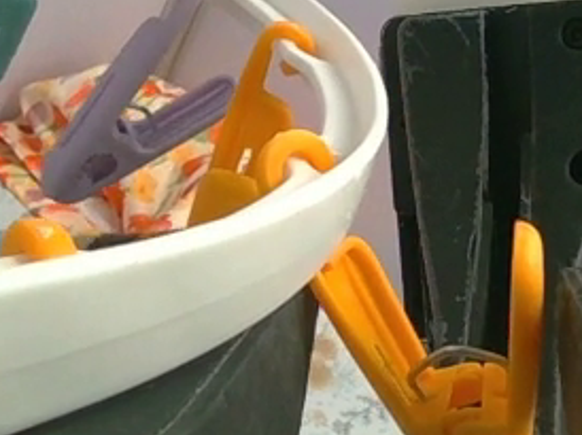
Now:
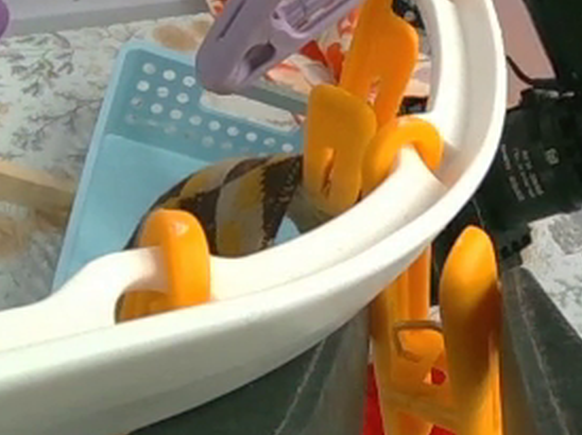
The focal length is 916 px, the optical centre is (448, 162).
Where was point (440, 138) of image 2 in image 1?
moved
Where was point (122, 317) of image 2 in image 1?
moved
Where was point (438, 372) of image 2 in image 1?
moved
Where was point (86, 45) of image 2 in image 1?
out of view
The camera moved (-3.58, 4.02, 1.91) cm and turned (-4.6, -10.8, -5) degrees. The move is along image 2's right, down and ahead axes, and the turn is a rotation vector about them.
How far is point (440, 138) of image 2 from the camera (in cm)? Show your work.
Match in image 1: it moved, so can't triangulate
Estimated depth ≈ 15.0 cm
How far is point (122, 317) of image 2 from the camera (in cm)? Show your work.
Match in image 1: it moved, so can't triangulate
Estimated depth ≈ 8.8 cm
